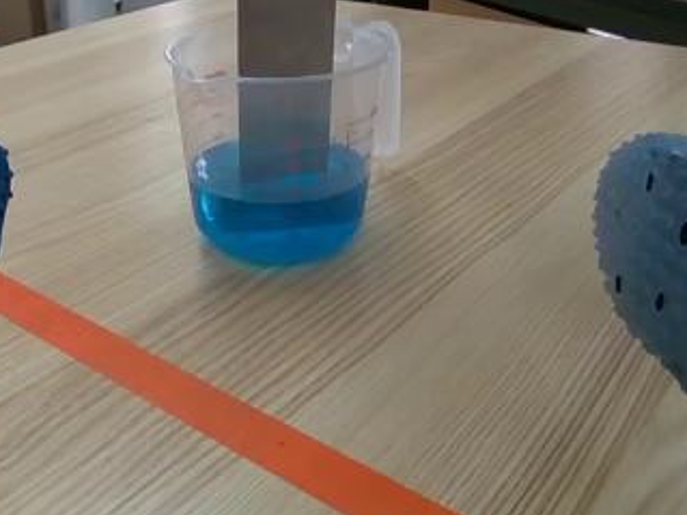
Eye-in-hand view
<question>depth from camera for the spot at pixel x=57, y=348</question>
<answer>Approximately 12.0 inches</answer>
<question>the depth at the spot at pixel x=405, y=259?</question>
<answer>Approximately 14.7 inches</answer>
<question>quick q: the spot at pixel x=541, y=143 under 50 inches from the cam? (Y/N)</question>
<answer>Y</answer>
